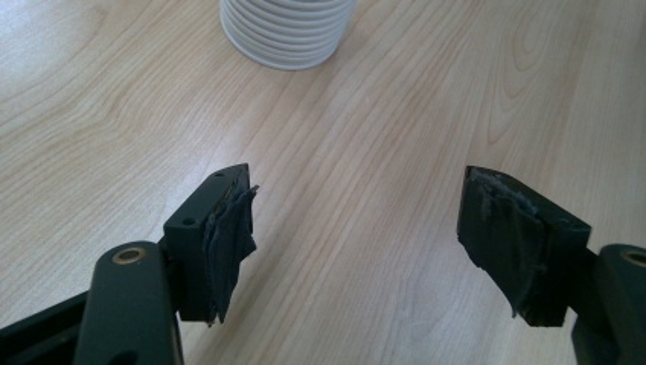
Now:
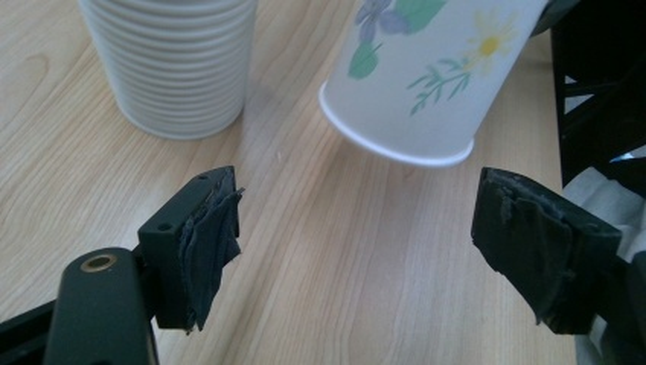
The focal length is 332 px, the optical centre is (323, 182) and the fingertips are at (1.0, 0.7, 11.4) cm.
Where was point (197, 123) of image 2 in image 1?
[296, 53]
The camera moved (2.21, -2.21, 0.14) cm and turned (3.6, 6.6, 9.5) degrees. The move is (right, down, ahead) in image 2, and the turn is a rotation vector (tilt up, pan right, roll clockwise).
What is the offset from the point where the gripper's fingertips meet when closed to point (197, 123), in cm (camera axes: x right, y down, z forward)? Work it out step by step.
In image 1: (296, 53)
Lens distortion: small
Without the rotation = (296, 53) rotated by (-3.6, -6.6, -9.5) degrees = (239, 83)
Parallax in x = 239 - 197 = 42 px
Pixels from centre = 239 - 323 = -84 px
Depth = (focal length * move right - pixels from centre * move ahead) / parallax = (332 * 2.21 - (-84) * 0.14) / 42 = (733.72 - (-11.76)) / 42 = 745.48 / 42 = 17.7 cm
Right of the camera = (x - centre x) * depth / focal length = (197 - 323) * 17.7 / 332 = -6.7 cm
Down from the camera = (y - centre y) * depth / focal length = (123 - 182) * 17.7 / 332 = -3.1 cm
From the fingertips = (right, down, depth) - fingertips = (-6.7, -3.1, 17.7) - (1.0, 0.7, 11.4) = (-7.7, -3.8, 6.3) cm
Is that point where the fingertips would close? no
